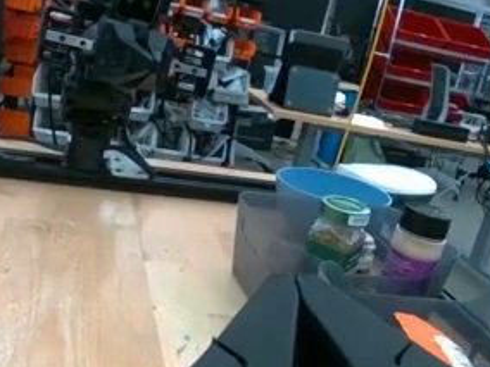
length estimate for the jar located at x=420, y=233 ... 71mm
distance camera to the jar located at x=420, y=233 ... 511mm
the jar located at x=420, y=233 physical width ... 48mm
